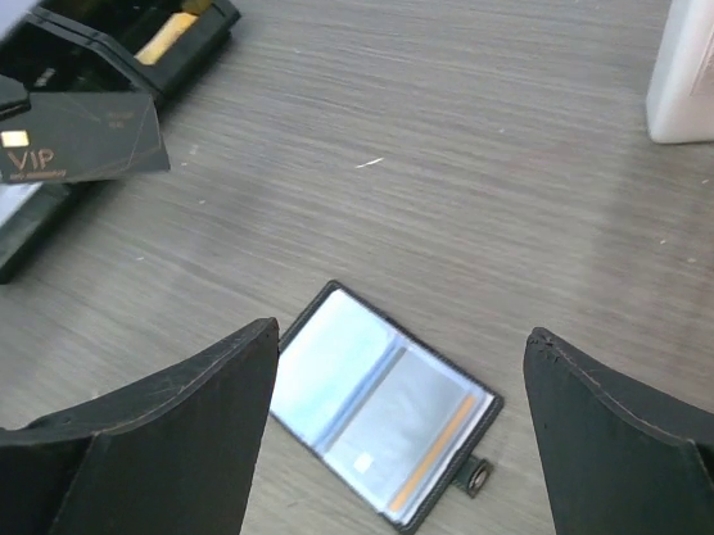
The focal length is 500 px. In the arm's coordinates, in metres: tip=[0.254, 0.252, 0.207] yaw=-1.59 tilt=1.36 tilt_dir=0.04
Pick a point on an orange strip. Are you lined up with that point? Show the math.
Orange strip: pixel (466, 404)
Spot straight below the gripper: (476, 440)
Offset right in the picture ≈ -0.004 m
Offset up in the picture ≈ 0.021 m
Picture right, in the arm's axes = (cos(yaw), sin(yaw)) = (cos(-1.59), sin(-1.59)) = (-0.019, -1.000)
Picture up, in the arm's axes = (-sin(yaw), cos(yaw)) = (1.000, -0.019)
Move = offset right * picture right + offset up * picture up = -0.004 * (-0.019, -1.000) + 0.021 * (1.000, -0.019) = (0.021, 0.004) m
Goal = tip + move = (0.254, 0.252) + (0.021, 0.004) = (0.275, 0.256) m
Length of the move = sqrt(0.021^2 + 0.004^2) = 0.021 m
Lined up (within 0.02 m)? 0.021 >= 0.02, so no
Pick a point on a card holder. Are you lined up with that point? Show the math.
Card holder: pixel (396, 430)
Spot straight below the gripper: (476, 440)
Offset right in the picture ≈ -0.050 m
Offset up in the picture ≈ 0.006 m
Picture right, in the arm's axes = (cos(yaw), sin(yaw)) = (cos(-1.59), sin(-1.59)) = (-0.019, -1.000)
Picture up, in the arm's axes = (-sin(yaw), cos(yaw)) = (1.000, -0.019)
Move = offset right * picture right + offset up * picture up = -0.050 * (-0.019, -1.000) + 0.006 * (1.000, -0.019) = (0.007, 0.050) m
Goal = tip + move = (0.254, 0.252) + (0.007, 0.050) = (0.261, 0.302) m
Length of the move = sqrt(0.007^2 + 0.050^2) = 0.050 m
Lined up (within 0.02 m)? 0.050 >= 0.02, so no
